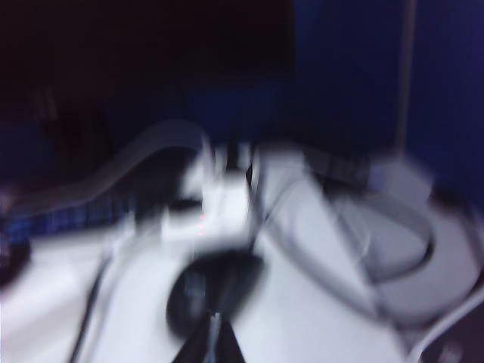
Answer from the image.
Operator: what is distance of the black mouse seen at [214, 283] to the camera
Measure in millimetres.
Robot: Around 274 millimetres
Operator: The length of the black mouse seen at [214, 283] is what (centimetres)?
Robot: Around 9.0 centimetres
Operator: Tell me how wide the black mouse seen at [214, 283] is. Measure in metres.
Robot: Around 0.057 metres
